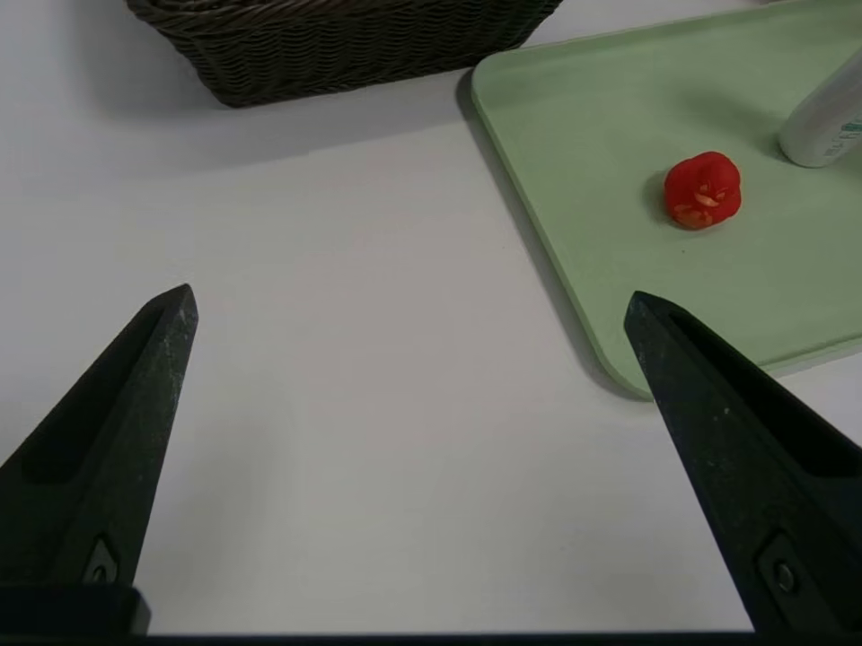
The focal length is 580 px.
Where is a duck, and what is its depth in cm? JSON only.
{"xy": [701, 189], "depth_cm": 34.2}
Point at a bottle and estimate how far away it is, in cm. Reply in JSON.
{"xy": [861, 89], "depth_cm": 34.1}
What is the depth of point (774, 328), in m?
0.34
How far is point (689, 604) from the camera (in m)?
0.28
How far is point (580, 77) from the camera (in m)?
0.42
